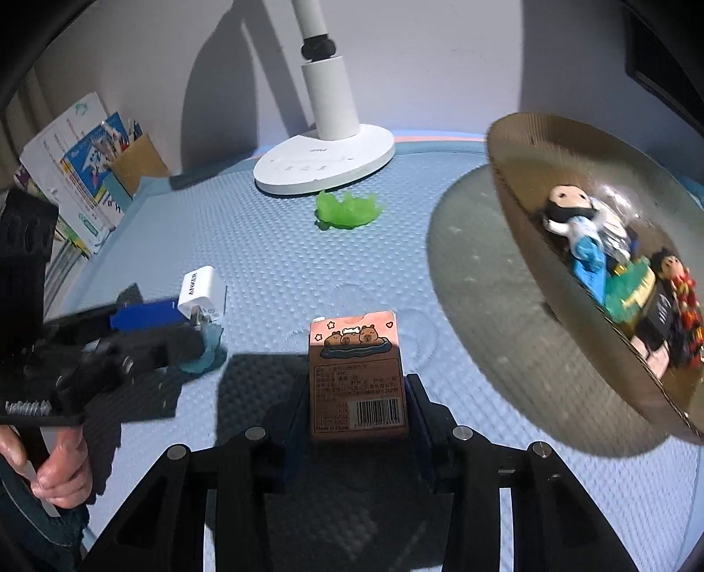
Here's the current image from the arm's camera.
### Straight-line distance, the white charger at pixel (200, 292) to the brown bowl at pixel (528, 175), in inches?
approx. 9 inches

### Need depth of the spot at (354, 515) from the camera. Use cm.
approx. 10 centimeters

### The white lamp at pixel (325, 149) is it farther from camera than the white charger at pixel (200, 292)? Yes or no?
yes

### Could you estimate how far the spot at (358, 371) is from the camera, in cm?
approx. 11 centimeters

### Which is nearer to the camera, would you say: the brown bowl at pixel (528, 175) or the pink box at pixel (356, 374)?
the pink box

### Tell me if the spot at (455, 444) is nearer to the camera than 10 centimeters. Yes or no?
yes

